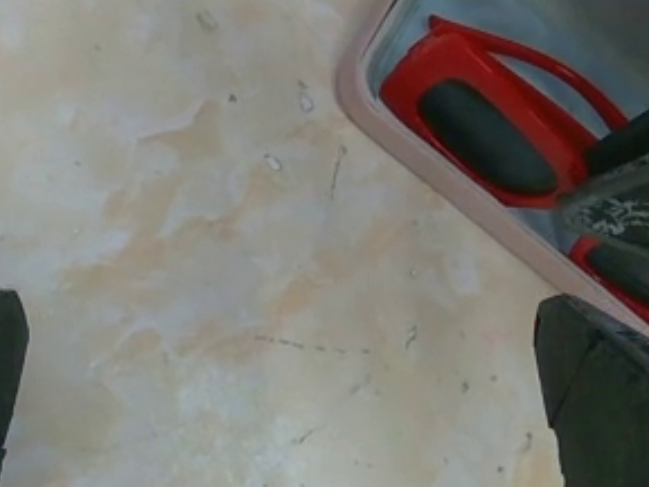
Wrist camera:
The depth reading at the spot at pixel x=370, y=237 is 276 millimetres.
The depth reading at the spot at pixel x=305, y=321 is 260 millimetres.
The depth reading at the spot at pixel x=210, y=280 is 248 millimetres.
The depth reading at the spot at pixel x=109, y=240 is 236 millimetres.
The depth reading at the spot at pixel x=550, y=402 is 146 millimetres.
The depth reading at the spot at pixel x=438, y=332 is 282 millimetres.
